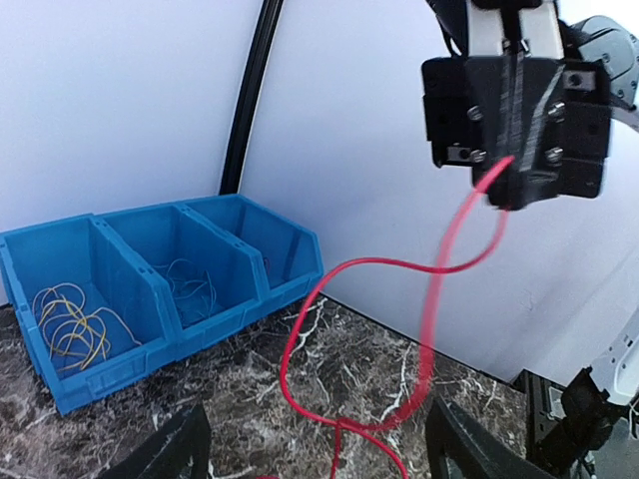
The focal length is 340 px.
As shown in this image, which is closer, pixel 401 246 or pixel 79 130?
pixel 79 130

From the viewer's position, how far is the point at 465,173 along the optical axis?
1.715 feet

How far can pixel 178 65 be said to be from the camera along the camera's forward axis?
500 millimetres

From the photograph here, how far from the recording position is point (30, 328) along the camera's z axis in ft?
0.734

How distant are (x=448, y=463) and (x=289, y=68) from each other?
70.0 centimetres

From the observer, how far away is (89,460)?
0.231 m

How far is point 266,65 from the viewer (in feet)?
2.153

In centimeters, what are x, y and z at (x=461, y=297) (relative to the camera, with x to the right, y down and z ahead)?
(27.2, 10.2, 57.3)

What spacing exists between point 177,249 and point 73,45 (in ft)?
1.207

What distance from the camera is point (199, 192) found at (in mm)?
688

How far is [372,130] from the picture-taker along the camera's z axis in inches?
23.02

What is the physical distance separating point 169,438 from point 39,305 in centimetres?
45.6

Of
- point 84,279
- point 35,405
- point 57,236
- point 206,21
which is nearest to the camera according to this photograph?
point 35,405

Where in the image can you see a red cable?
(427,339)

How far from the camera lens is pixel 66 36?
1.026 ft

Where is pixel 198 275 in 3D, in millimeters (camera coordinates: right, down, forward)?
(-182, 56, 531)

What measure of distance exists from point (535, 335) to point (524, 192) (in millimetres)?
582

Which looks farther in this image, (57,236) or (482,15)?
(57,236)
